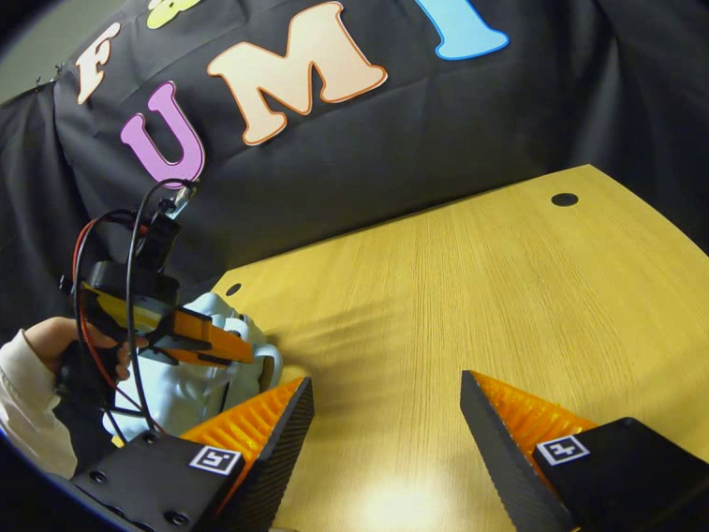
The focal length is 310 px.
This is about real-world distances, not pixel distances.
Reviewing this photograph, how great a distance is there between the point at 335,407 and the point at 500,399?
0.300 meters

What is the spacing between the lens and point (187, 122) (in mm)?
598

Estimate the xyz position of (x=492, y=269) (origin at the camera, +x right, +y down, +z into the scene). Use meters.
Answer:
(0.221, 0.007, 0.452)

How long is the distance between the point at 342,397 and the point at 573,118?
81.6 cm

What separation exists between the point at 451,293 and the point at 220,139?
66.3 centimetres

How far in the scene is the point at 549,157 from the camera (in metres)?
0.574

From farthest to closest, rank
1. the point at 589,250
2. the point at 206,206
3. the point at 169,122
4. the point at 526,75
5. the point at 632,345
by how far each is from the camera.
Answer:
the point at 206,206, the point at 169,122, the point at 526,75, the point at 589,250, the point at 632,345

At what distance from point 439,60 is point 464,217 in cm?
40.7

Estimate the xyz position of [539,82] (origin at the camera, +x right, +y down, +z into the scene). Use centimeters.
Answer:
(40.8, -47.0, 46.4)

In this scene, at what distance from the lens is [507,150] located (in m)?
0.584

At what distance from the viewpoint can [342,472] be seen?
0.888 feet

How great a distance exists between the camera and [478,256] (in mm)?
494

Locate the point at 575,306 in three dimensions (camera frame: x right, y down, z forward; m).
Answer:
(0.286, 0.064, 0.315)

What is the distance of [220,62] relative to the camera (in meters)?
0.527

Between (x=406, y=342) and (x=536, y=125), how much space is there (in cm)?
60.9

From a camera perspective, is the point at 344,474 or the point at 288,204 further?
the point at 288,204

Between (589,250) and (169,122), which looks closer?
(589,250)

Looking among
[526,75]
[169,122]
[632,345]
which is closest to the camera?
[632,345]

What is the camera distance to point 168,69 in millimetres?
527

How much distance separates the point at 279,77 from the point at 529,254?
66.7cm

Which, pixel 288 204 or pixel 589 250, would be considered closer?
pixel 589 250

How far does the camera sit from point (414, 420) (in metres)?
0.301

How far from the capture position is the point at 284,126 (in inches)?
24.17
